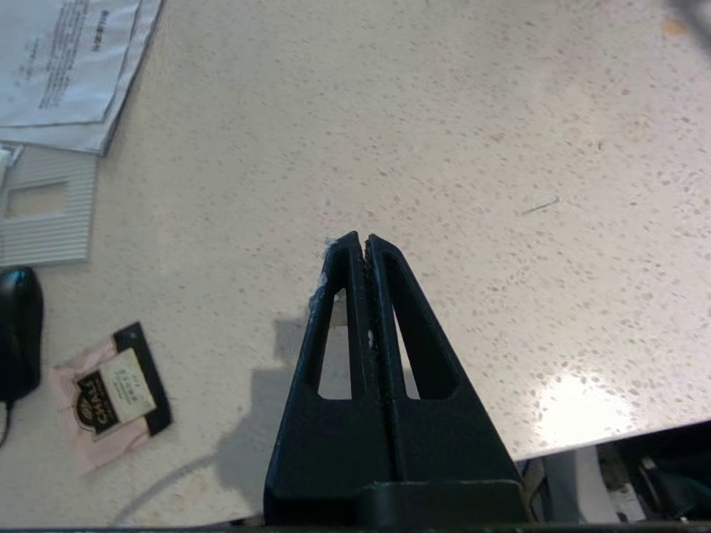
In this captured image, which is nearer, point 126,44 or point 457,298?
point 457,298

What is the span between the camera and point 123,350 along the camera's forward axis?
0.377 m

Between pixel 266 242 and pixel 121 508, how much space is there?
237 millimetres

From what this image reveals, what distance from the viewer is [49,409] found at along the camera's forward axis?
0.384m

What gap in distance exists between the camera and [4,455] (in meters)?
0.384

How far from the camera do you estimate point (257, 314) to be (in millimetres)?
362

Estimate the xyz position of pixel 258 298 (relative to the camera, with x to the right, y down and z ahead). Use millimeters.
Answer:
(-76, 25, 364)

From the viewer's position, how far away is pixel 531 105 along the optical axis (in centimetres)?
35.3

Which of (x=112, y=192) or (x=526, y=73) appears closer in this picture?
(x=526, y=73)

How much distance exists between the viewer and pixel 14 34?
487mm

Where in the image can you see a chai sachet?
(112, 385)

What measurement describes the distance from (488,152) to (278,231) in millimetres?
167

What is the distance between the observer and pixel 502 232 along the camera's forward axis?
0.337m

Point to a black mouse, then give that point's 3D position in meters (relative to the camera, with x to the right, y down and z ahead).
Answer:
(2, 334), at (-0.304, 0.058, 0.381)

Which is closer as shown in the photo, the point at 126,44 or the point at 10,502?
the point at 10,502

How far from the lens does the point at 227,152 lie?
39.8 cm

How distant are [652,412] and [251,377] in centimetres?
26.4

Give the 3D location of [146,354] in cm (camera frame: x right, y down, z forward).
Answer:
(-17.1, 7.1, 37.3)

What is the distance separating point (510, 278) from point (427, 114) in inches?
5.49
